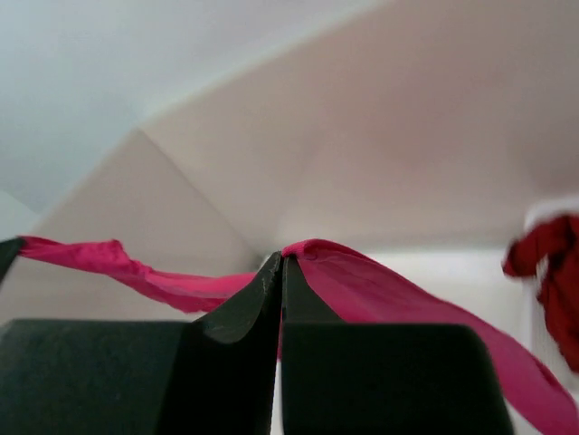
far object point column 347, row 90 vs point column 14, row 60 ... Point column 14, row 60
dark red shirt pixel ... column 553, row 263
